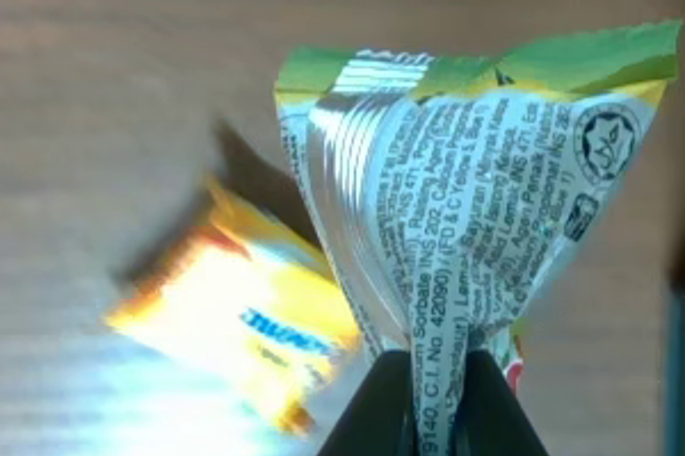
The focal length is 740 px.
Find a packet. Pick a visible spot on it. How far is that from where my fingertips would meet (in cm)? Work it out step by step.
Where the fingertips would meet: pixel (423, 388), depth ≈ 9.5 cm
Packet: pixel (238, 308), depth ≈ 22.1 cm
Ahead = object depth − fingertip depth = 22.1 − 9.5 = 12.6 cm
Right of the fingertips ≈ -5.7 cm
Down from the fingertips ≈ 2.1 cm
Total distance = √(ahead² + right² + down²) = √(12.6² + (-5.7)² + 2.1²) = 14.0 cm
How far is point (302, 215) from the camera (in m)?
0.250
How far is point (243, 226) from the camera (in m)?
0.223
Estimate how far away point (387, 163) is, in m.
0.098
